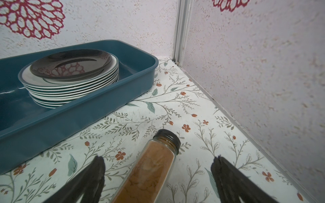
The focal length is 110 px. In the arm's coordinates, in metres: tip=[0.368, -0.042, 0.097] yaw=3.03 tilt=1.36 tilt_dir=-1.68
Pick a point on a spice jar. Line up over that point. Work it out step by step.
Spice jar: pixel (154, 168)
Going straight down, the gripper lands at: (159, 184)
Offset right in the picture ≈ -0.006 m
Offset up in the picture ≈ 0.013 m
Picture right, in the arm's axes = (cos(yaw), sin(yaw)) = (cos(3.03), sin(3.03)) = (-0.994, 0.111)
Picture up, in the arm's axes = (-sin(yaw), cos(yaw)) = (-0.111, -0.994)
Move = offset right × picture right + offset up × picture up = -0.006 × (-0.994, 0.111) + 0.013 × (-0.111, -0.994) = (0.005, -0.014) m
Target = tip + move = (0.368, -0.042) + (0.005, -0.014) = (0.373, -0.056) m
Length of the move = √(0.005² + (-0.014)²) = 0.015 m
Lined up before the move (within 0.02 m)? 0.015 < 0.02, so yes
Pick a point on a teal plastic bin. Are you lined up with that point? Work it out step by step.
Teal plastic bin: pixel (70, 119)
Going straight down, the gripper lands at: (159, 184)
Offset right in the picture ≈ -0.136 m
Offset up in the picture ≈ 0.075 m
Picture right, in the arm's axes = (cos(yaw), sin(yaw)) = (cos(3.03), sin(3.03)) = (-0.994, 0.111)
Picture up, in the arm's axes = (-sin(yaw), cos(yaw)) = (-0.111, -0.994)
Move = offset right × picture right + offset up × picture up = -0.136 × (-0.994, 0.111) + 0.075 × (-0.111, -0.994) = (0.127, -0.090) m
Target = tip + move = (0.368, -0.042) + (0.127, -0.090) = (0.495, -0.132) m
Length of the move = √(0.127² + (-0.090)²) = 0.156 m
Lined up (within 0.02 m)? 0.156 ≥ 0.02, so no
